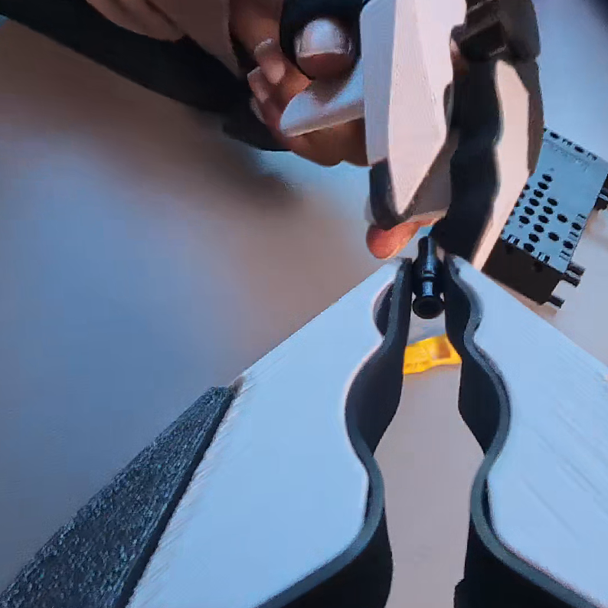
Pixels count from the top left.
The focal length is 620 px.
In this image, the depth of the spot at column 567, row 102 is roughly 15.9 in.
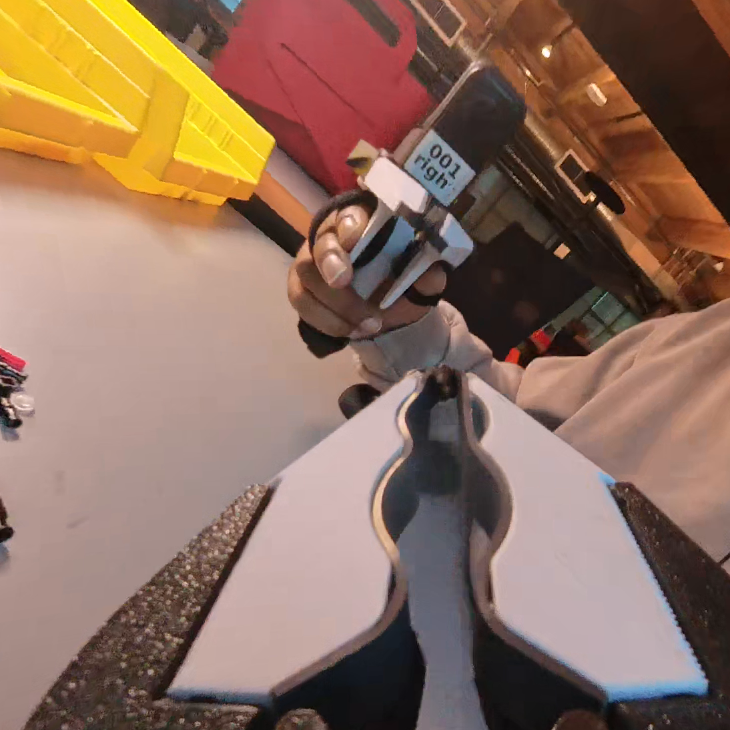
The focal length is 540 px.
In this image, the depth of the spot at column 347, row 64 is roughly 42.1 in.
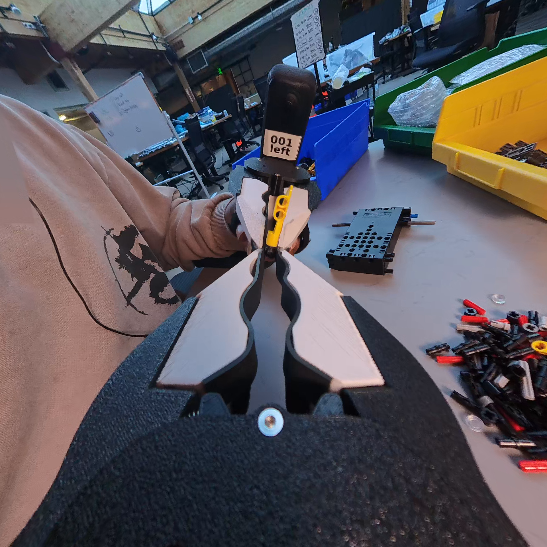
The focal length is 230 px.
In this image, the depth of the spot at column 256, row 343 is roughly 9.7 in.
